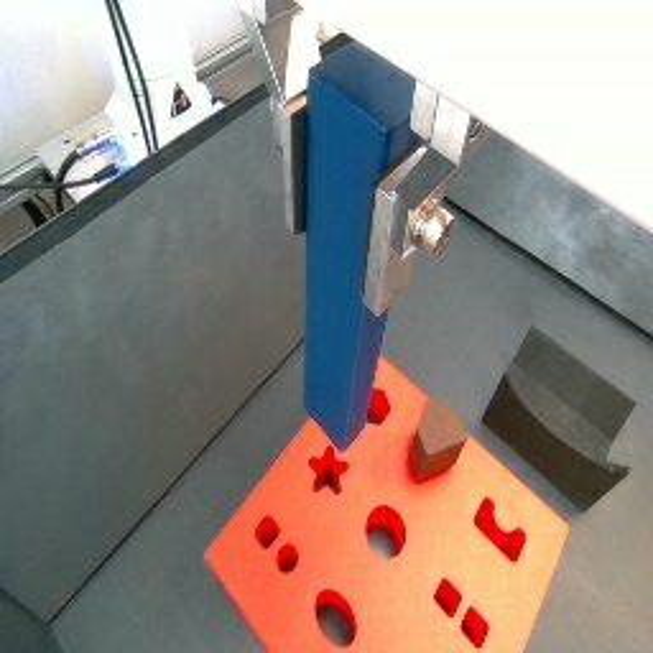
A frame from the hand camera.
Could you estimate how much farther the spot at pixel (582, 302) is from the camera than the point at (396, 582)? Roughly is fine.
around 210 mm

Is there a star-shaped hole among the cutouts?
Yes, there is.

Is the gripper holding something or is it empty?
The gripper is closed around a long blue block.

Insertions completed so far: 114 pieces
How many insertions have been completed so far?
114 pieces

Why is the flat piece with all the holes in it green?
It isn't green; it's orange-red.

